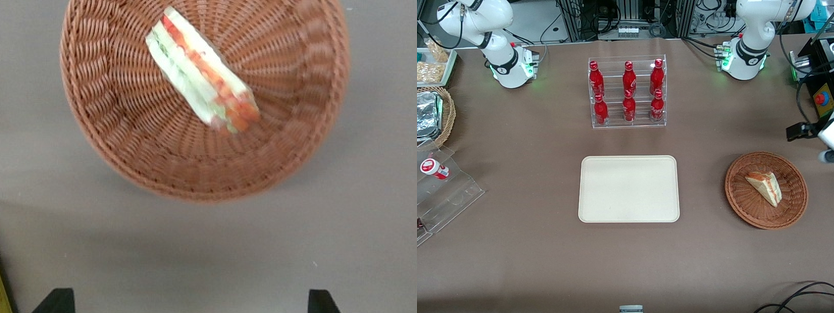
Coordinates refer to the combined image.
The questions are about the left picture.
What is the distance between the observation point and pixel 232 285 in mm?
554

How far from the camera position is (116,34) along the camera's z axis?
1.450ft

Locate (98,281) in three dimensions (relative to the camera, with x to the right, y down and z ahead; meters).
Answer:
(-0.157, 0.180, 0.565)

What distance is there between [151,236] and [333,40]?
0.33 meters

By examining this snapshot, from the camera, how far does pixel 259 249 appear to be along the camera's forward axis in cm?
53.2

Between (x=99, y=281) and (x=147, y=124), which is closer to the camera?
(x=147, y=124)

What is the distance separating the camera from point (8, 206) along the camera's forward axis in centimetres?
53.4

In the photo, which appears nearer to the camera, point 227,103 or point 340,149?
point 227,103

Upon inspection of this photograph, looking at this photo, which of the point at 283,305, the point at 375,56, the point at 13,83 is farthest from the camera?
the point at 283,305

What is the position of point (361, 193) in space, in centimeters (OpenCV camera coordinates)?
(19.6, 4.7, 49.6)

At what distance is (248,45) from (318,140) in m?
0.13

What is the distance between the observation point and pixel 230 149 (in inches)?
18.67

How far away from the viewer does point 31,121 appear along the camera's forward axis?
0.49m

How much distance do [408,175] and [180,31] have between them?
327 millimetres

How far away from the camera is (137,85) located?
463 millimetres

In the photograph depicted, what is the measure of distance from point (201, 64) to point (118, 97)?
0.432ft

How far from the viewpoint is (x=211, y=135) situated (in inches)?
18.73
